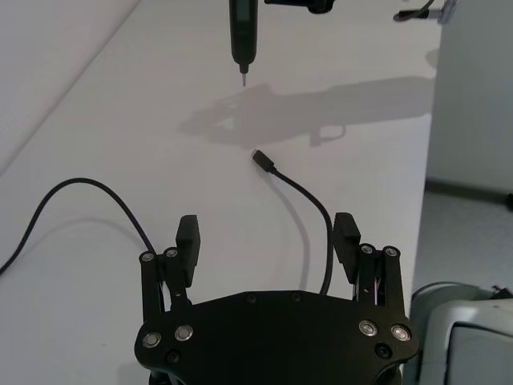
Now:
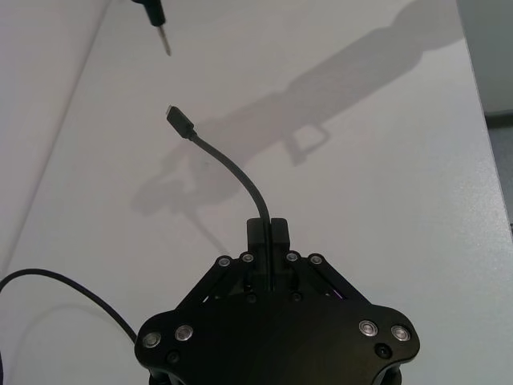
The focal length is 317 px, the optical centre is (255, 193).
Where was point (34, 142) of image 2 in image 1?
[67, 79]
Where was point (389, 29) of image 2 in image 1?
[396, 82]
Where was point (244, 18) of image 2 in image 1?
[282, 34]
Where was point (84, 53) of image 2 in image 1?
[133, 17]
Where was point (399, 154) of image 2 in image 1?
[370, 181]
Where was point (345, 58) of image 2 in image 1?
[354, 94]
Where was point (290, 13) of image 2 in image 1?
[322, 42]
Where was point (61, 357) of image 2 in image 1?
[46, 259]
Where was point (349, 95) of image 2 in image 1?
[347, 124]
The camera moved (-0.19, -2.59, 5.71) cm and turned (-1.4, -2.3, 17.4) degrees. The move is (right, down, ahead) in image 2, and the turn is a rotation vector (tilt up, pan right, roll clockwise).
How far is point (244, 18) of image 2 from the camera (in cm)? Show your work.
Match in image 1: (282, 34)
Lens distortion: small
Corrected for the turn = (282, 34) rotated by (1.4, 2.3, -17.4) degrees = (244, 21)
Disparity in y = 21 - 18 = 3 px, too small to triangulate
Depth ≈ 49.4 cm
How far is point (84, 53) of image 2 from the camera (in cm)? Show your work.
Match in image 1: (133, 17)
Lens distortion: small
Corrected for the turn = (133, 17) rotated by (1.4, 2.3, -17.4) degrees = (98, 53)
Disparity in x = 98 - 84 = 14 px
Pixels from centre = 98 - 255 = -157 px
Depth = (focal length · move right - pixels from centre · move ahead) / disparity = (317 · (-0.19) - (-157) · 5.71) / 14 = (-60.23 - (-896.47)) / 14 = 836.24 / 14 = 59.7 cm
